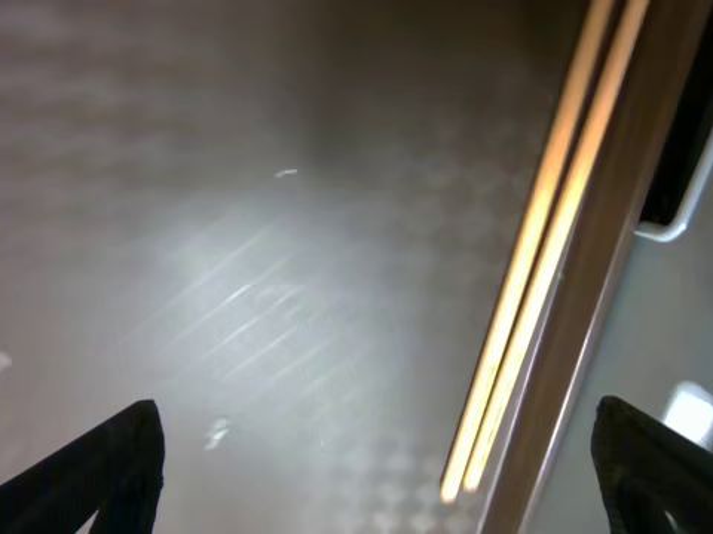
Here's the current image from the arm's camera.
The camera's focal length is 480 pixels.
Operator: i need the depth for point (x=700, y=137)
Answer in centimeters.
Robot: ~14.5 cm.
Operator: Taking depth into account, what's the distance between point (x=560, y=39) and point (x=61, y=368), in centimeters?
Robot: ~22.1 cm.
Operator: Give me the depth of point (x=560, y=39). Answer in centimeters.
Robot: ~15.5 cm.
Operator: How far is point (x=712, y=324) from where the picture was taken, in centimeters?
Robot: ~13.2 cm.
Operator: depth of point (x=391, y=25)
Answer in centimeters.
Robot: ~15.4 cm.
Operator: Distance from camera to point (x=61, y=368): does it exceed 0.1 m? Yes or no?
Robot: Yes.
